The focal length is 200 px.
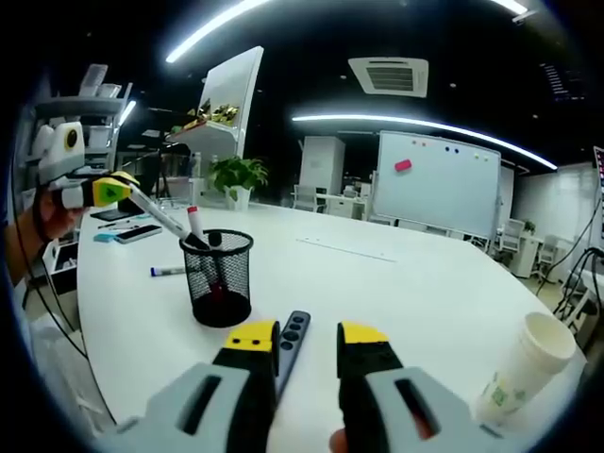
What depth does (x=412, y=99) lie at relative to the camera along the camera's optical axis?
2507 millimetres

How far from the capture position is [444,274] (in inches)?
16.00

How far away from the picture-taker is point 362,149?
225.19 inches

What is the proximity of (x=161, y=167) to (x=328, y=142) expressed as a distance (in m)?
5.316

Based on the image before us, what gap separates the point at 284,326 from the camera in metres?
0.216

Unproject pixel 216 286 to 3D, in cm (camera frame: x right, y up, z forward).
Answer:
(-9.7, -6.1, 18.3)

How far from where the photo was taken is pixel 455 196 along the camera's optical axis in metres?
1.002

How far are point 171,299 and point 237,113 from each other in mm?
1435

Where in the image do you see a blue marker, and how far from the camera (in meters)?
[168,272], 0.275 meters

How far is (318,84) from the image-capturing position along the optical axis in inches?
104.61

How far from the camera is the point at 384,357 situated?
0.067m

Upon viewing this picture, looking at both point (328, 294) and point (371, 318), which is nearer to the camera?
point (371, 318)

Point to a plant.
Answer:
(237, 176)

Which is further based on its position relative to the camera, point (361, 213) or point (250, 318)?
point (361, 213)

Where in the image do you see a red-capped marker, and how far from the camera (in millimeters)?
(193,221), 210 millimeters

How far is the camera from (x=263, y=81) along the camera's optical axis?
8.622 feet

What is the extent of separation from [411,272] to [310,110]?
4273 mm

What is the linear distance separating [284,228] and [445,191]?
3.361 feet

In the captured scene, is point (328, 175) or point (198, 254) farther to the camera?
point (328, 175)

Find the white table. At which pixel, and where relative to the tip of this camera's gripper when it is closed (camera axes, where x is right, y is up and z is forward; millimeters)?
[397,293], offset (143, -63, 186)

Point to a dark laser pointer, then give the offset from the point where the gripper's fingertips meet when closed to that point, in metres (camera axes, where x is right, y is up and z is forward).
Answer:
[293,342], offset (-0.029, -0.059, 0.047)

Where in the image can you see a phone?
[138,233]

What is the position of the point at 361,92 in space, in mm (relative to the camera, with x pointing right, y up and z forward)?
(872, 2277, 2735)
